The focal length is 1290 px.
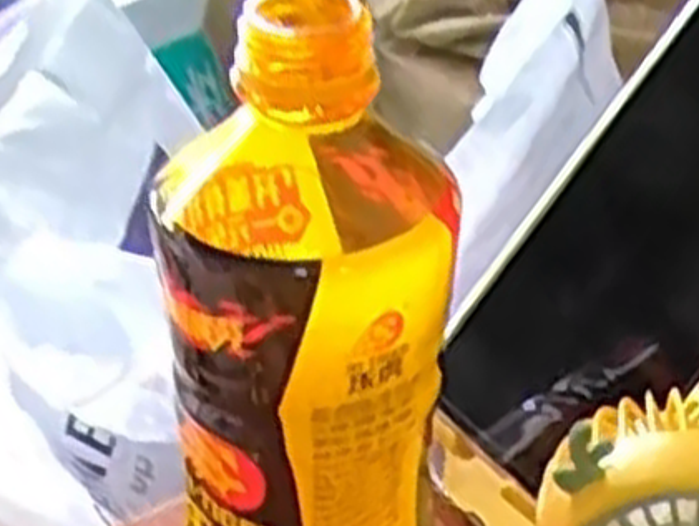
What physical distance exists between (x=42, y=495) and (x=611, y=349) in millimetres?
254

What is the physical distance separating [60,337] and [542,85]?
286 millimetres

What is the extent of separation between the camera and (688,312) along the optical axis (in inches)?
14.13

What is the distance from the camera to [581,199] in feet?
1.300

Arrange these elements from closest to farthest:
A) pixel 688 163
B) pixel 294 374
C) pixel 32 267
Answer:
pixel 294 374 → pixel 688 163 → pixel 32 267

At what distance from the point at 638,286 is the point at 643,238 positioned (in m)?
0.015

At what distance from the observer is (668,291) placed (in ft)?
1.204

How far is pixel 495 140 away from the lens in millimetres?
630

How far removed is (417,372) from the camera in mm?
302

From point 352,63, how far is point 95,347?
1.518 ft

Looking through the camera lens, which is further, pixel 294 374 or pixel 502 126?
pixel 502 126

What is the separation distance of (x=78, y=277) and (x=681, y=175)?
406 millimetres

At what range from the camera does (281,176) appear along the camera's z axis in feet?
1.097

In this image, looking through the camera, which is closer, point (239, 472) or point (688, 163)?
point (239, 472)

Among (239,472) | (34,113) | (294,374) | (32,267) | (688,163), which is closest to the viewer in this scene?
(294,374)

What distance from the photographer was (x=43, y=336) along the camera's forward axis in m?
0.695

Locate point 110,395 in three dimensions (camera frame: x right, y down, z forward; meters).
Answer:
(-0.109, 0.061, 0.601)

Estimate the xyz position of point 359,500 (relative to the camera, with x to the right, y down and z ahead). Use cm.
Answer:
(0.2, 5.8, 31.7)

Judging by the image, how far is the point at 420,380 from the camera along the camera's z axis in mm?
304

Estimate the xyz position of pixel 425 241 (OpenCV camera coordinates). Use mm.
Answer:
(17, -5, 282)

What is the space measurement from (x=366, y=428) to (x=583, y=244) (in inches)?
4.77

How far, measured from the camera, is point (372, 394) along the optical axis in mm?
294

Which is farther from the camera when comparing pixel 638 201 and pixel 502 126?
pixel 502 126
